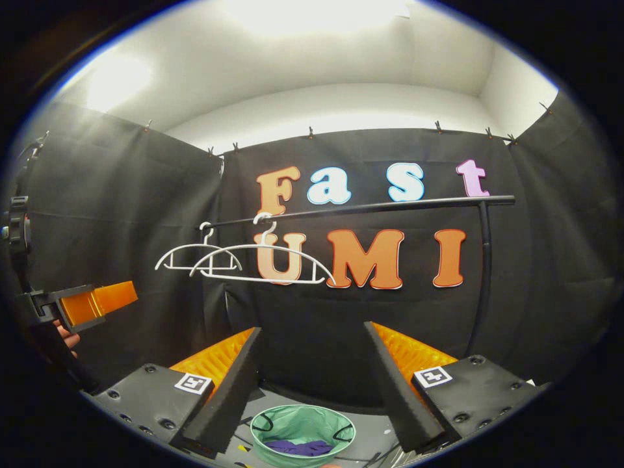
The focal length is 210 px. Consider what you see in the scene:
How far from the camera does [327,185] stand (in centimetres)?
113.5

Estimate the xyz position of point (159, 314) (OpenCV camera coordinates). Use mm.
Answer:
(-789, 472, 789)

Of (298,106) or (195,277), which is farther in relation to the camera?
(298,106)

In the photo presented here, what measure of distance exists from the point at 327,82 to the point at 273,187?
1431mm

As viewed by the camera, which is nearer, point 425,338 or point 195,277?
point 425,338

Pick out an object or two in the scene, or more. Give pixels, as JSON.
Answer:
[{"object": "black rail", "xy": [384, 207]}, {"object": "green laundry hamper", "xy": [299, 419]}, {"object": "grey floor", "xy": [273, 400]}]

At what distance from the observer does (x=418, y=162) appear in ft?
3.269

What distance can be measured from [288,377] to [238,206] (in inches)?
51.97

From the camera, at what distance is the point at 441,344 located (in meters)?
0.798

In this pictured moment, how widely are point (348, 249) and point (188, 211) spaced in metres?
0.975

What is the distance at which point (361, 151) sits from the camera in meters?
1.110

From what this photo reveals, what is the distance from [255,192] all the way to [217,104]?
1526mm

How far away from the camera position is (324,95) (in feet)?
4.863

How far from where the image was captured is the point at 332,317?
101.2cm

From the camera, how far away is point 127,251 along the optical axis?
69.9cm

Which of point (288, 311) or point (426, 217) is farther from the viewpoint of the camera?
point (288, 311)

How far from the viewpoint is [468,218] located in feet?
2.854

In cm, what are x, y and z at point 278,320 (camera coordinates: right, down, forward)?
(-19.3, 57.2, 110.4)
